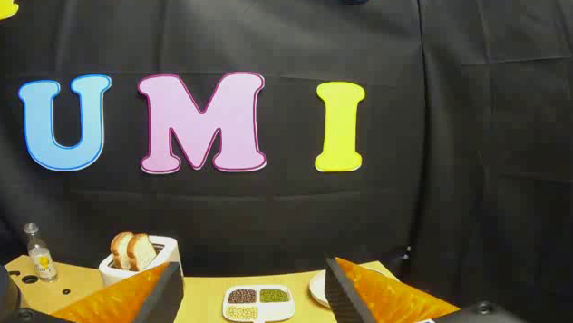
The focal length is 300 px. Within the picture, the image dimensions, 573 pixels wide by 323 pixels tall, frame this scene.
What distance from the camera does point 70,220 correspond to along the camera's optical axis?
695mm

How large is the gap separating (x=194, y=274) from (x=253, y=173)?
1.344 feet

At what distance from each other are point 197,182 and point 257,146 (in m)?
0.207

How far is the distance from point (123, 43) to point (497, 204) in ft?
4.159

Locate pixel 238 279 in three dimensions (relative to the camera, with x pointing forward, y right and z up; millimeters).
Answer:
(723, -119, -365)

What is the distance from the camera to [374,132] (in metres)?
0.930

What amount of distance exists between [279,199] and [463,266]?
0.707 meters

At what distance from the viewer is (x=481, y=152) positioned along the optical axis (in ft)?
2.622

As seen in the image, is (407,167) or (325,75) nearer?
(325,75)

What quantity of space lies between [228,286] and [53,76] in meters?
0.842

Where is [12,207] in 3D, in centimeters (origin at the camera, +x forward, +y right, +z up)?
(58.5, -82.7, -19.2)

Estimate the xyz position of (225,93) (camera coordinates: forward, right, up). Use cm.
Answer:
(78.6, -17.0, 21.4)

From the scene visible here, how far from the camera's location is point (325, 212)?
912mm

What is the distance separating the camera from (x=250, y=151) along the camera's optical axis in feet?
2.712

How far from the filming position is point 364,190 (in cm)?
94.2

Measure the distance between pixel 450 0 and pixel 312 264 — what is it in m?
1.198

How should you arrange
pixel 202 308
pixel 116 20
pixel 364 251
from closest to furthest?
pixel 202 308 → pixel 116 20 → pixel 364 251

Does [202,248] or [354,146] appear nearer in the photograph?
[202,248]

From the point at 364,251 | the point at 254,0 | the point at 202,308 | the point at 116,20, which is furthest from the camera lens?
the point at 364,251

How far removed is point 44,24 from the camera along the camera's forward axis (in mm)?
565

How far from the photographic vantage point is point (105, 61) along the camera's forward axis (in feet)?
2.209

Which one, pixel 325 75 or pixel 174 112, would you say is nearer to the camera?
pixel 174 112

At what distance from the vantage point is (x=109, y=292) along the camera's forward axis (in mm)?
98
